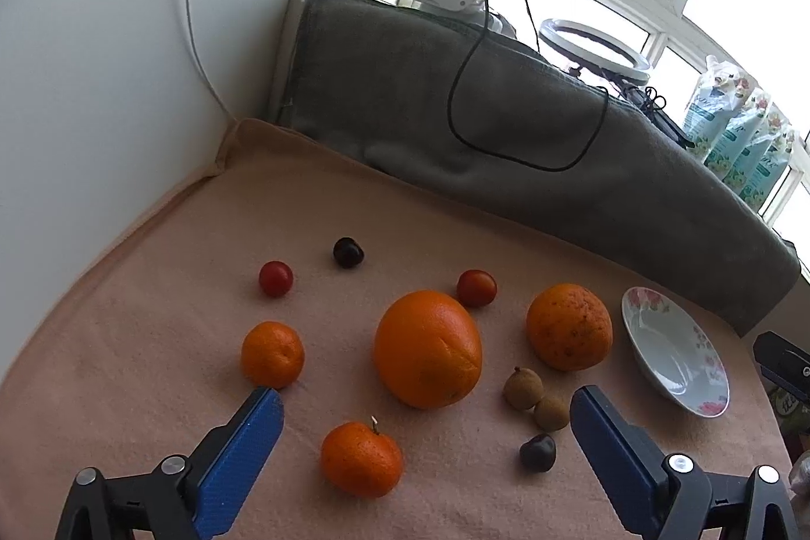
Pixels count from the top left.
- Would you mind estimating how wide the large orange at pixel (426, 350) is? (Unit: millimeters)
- ~62 mm
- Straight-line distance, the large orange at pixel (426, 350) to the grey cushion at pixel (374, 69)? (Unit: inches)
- ~11.9 in
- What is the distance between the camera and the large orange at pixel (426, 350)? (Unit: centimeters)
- ~18.7 cm
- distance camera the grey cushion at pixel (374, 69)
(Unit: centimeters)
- ~32.6 cm
